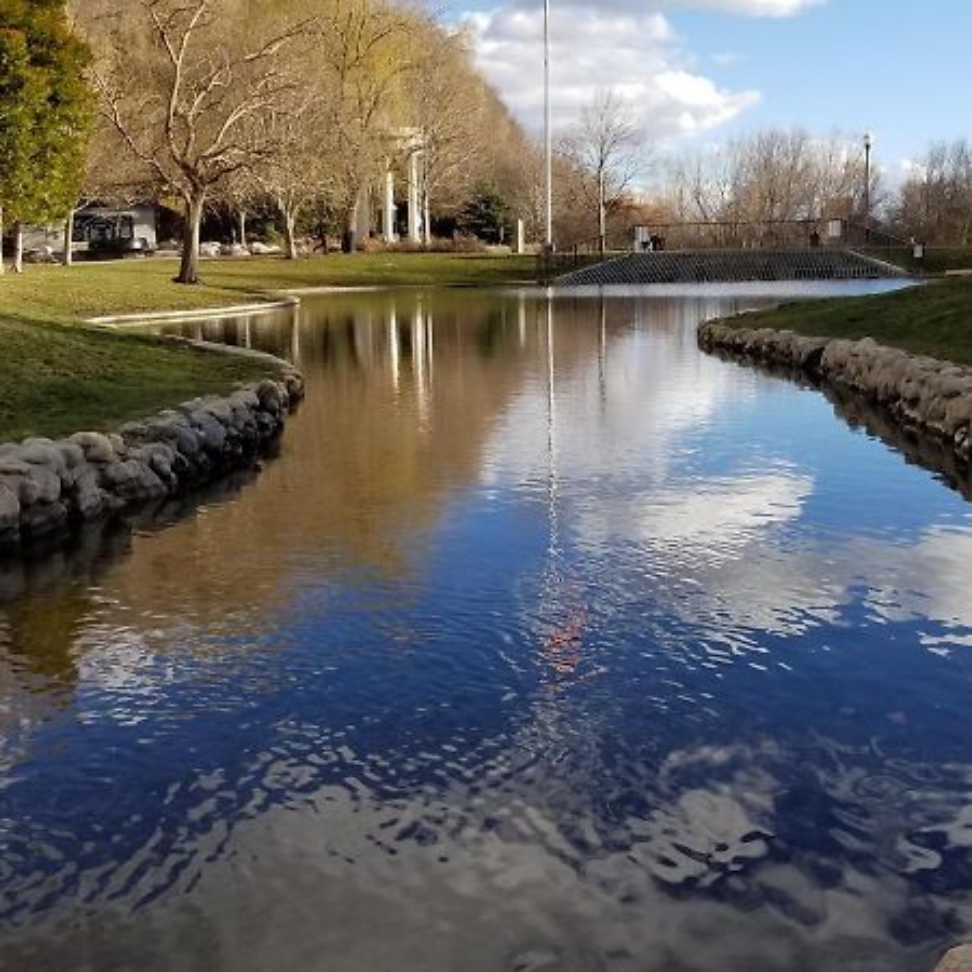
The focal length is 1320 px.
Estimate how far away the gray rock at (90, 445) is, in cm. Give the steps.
Edges: (69, 438), (116, 457)
Actual span: about 40.2 cm
Span in the image = sqrt((116 - 69)^2 + (457 - 438)^2) = 51 px
Distance from the camera = focal length * actual span / span in the image = 1320 * 40.2 / 51 = 1040.5 cm
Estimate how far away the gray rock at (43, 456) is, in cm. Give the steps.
Edges: (15, 446), (65, 459)
Actual span: about 38.9 cm
Span in the image = sqrt((65 - 15)^2 + (459 - 446)^2) = 52 px
Distance from the camera = focal length * actual span / span in the image = 1320 * 38.9 / 52 = 987.5 cm
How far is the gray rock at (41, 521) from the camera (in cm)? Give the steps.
Edges: (20, 525), (67, 514)
Actual span: about 34.9 cm
Span in the image = sqrt((67 - 20)^2 + (525 - 514)^2) = 48 px
Distance from the camera = focal length * actual span / span in the image = 1320 * 34.9 / 48 = 959.8 cm
